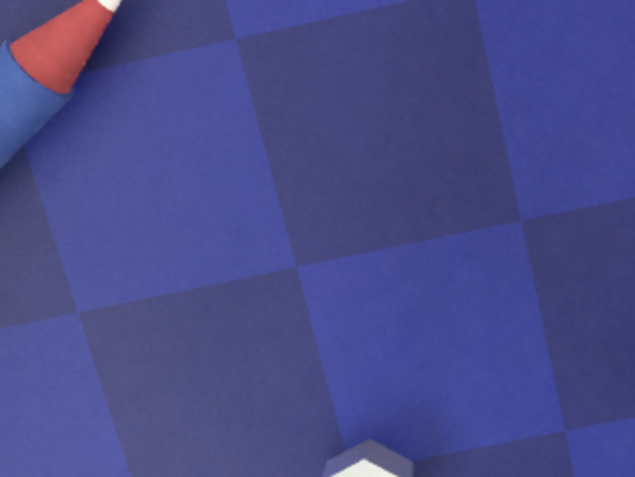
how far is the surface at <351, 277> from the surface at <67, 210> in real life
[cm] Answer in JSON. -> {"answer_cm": 5.1}
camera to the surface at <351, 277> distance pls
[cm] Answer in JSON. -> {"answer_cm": 17.3}
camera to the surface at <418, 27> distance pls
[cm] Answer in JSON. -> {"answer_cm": 16.0}
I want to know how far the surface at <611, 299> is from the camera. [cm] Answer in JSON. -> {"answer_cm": 16.6}
